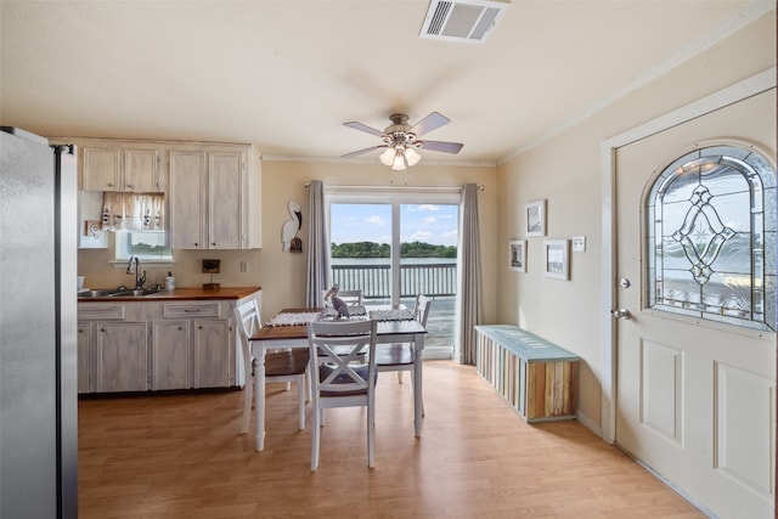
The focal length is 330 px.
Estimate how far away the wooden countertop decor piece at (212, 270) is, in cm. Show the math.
Edge pixels: (211, 258), (211, 290)
Physical span: about 35.5 cm
Span in pixels = 290 - 258 = 32 px
Depth = focal length * physical span / span in pixels = 330 * 35.5 / 32 = 366.1 cm
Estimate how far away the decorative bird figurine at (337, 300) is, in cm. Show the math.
Edge pixels: (332, 285), (347, 317)
Physical span: about 27.2 cm
Span in pixels = sqrt((347 - 332)^2 + (317 - 285)^2) = 35 px
Depth = focal length * physical span / span in pixels = 330 * 27.2 / 35 = 256.5 cm
